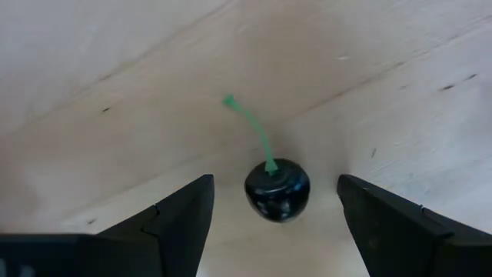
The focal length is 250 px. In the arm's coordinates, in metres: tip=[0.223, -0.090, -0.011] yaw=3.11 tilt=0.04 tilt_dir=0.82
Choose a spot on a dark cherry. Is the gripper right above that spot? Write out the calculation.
Dark cherry: at (277, 189)
Spot straight below the gripper: (271, 184)
Offset right in the image ~ 0.002 m
Offset up in the image ~ 0.002 m
Image right, in the arm's axes = (cos(yaw), sin(yaw)) = (cos(3.11), sin(3.11)) = (-1.000, 0.032)
Image up, in the arm's axes = (-sin(yaw), cos(yaw)) = (-0.032, -1.000)
Move = offset right * image right + offset up * image up = 0.002 * (-1.000, 0.032) + 0.002 * (-0.032, -1.000) = (-0.002, -0.002) m
Goal = tip + move = (0.223, -0.090) + (-0.002, -0.002) = (0.221, -0.092) m
Length of the move = sqrt((-0.002)**2 + (-0.002)**2) = 0.003 m
Lined up (within 0.02 m)? 0.003 < 0.02, so yes
